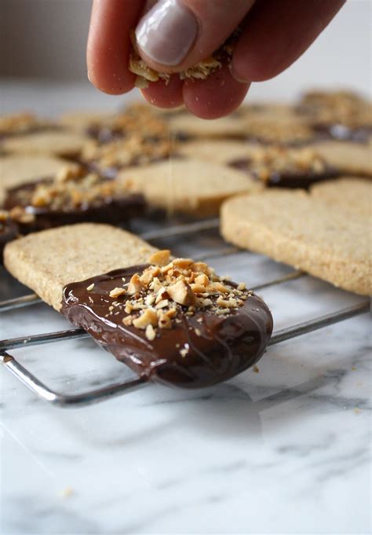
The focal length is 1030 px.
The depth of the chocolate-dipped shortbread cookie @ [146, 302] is 20.9 cm.
